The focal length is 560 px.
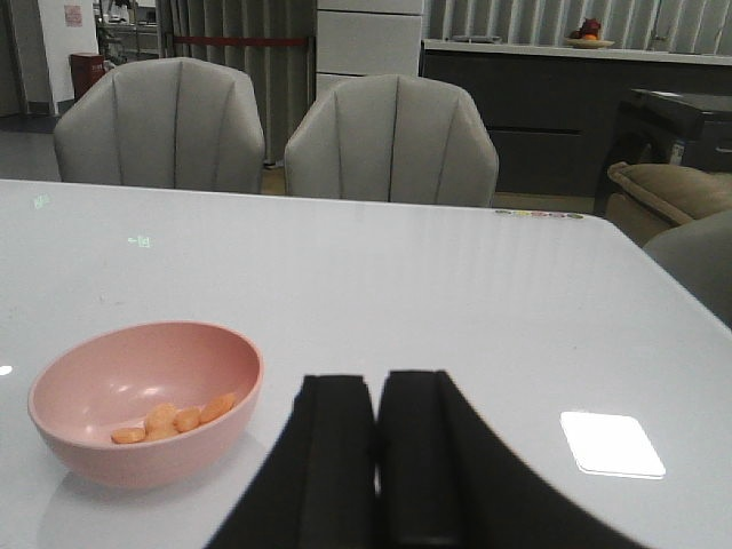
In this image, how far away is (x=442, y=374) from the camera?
0.11 metres

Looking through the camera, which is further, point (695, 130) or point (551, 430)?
point (695, 130)

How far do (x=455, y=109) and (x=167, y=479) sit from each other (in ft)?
3.55

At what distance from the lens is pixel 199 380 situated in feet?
1.32

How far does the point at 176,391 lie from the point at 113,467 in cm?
10.3

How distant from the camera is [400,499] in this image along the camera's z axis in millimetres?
77

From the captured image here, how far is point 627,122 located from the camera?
1891 millimetres

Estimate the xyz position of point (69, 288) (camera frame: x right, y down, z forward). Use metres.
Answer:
(-0.300, 0.028, 0.581)

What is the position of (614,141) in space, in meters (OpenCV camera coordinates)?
(0.866, -0.411, 1.946)

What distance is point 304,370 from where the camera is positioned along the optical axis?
46.5 centimetres

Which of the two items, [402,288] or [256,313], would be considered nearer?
[256,313]

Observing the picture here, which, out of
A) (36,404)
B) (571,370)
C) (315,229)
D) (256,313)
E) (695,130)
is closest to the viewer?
(36,404)

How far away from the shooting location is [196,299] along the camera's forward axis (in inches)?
22.63

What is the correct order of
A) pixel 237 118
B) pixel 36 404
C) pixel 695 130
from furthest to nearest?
pixel 695 130
pixel 237 118
pixel 36 404

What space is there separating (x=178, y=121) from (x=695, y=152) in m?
1.35

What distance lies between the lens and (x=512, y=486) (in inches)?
3.00

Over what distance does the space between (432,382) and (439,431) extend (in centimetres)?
1.7

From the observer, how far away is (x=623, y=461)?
1.261 ft

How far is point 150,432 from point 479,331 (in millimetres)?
308

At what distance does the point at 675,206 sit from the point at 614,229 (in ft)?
1.97

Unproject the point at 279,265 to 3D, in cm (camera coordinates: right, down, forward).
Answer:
(-9.7, 0.6, 66.1)

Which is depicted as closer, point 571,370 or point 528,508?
point 528,508

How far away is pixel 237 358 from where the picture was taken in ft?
1.29
